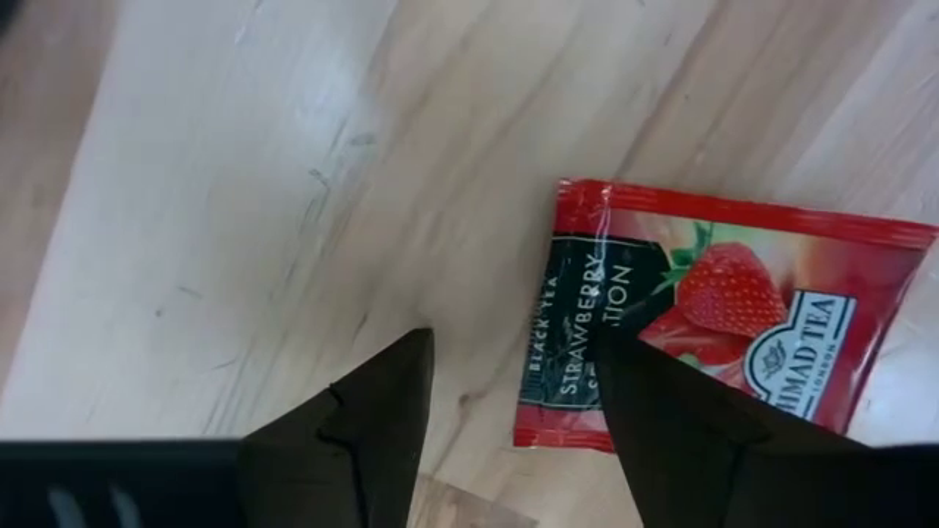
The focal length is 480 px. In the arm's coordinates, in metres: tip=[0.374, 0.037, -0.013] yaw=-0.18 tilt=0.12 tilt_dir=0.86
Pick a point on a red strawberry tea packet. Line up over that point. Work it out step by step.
Red strawberry tea packet: pixel (765, 285)
Spot straight below the gripper: (516, 351)
Gap right in the image: about 0.050 m
Gap up in the image: about 0.018 m
Image right, in the arm's axes = (cos(yaw), sin(yaw)) = (cos(-0.18), sin(-0.18)) = (0.984, -0.179)
Image up, in the arm's axes = (-sin(yaw), cos(yaw)) = (0.179, 0.984)
Move = gap right * image right + gap up * image up = 0.050 * (0.984, -0.179) + 0.018 * (0.179, 0.984) = (0.052, 0.009) m
Target = tip + move = (0.374, 0.037) + (0.052, 0.009) = (0.426, 0.046) m
Distance to move = sqrt(0.052^2 + 0.009^2) = 0.053 m
Lined up before moving (within 0.02 m)? 0.053 >= 0.02, so no
